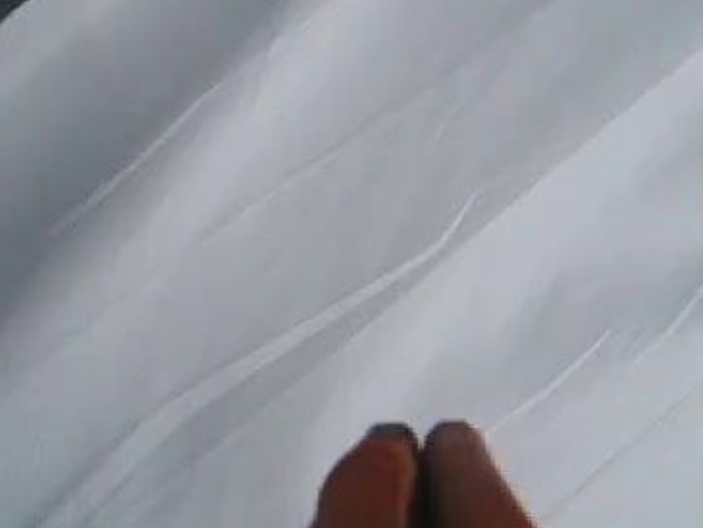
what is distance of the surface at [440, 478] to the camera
About 9.9 centimetres.
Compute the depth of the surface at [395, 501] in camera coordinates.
About 9.4 centimetres.
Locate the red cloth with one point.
No red cloth visible.
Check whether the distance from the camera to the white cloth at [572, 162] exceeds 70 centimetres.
Yes.
